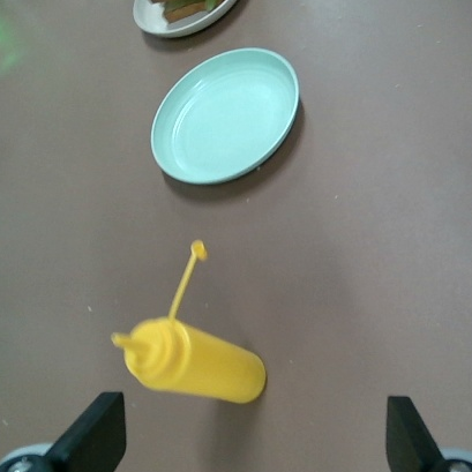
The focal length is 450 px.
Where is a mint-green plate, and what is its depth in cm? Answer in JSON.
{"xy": [229, 113], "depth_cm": 56.2}
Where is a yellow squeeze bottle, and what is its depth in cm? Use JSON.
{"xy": [172, 356], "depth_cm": 28.6}
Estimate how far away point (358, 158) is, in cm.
47.5
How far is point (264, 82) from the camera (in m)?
0.56
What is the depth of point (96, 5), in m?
0.80
